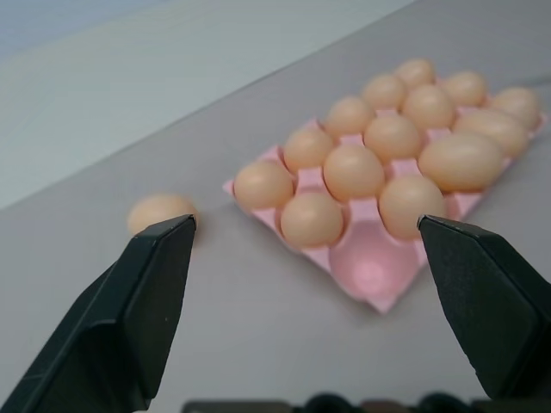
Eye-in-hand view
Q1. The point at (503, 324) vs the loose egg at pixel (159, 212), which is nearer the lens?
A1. The point at (503, 324).

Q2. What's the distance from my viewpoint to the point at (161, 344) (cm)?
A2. 7.5 centimeters.

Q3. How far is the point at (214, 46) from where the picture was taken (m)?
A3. 0.470 meters.

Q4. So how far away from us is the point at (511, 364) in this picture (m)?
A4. 0.065 meters.

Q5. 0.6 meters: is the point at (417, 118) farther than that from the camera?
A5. No.

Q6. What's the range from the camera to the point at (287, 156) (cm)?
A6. 23.9 centimeters.

